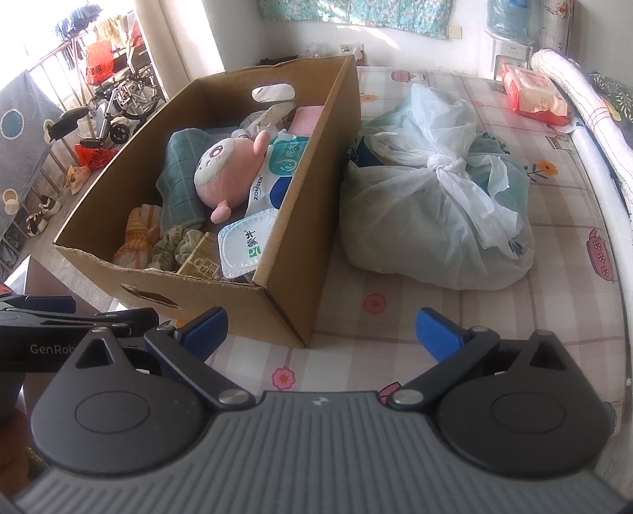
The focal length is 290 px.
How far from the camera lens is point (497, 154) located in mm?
255

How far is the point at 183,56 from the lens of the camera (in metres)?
1.360

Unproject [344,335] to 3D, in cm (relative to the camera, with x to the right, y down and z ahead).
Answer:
(2.2, 8.9, 27.0)

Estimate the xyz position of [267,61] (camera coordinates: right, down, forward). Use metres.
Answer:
(-0.360, -1.213, 1.696)

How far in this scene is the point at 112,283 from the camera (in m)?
0.253

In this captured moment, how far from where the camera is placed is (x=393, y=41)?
156.0 centimetres

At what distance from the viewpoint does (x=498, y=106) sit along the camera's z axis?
1.545 ft

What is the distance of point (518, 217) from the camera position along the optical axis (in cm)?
21.5

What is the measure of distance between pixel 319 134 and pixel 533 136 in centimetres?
41.9

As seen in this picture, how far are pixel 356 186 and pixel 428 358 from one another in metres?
0.177

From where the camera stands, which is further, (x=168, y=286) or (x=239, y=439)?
(x=168, y=286)

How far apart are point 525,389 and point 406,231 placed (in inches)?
8.36

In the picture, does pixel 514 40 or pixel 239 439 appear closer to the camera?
pixel 239 439

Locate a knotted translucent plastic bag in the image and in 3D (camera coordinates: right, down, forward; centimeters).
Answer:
(434, 197), at (10.2, -4.1, 25.1)

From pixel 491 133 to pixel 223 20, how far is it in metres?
1.609

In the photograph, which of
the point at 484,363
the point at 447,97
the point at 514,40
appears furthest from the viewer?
the point at 514,40

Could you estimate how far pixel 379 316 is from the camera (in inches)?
10.90

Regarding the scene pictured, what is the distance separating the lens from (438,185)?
0.818 ft
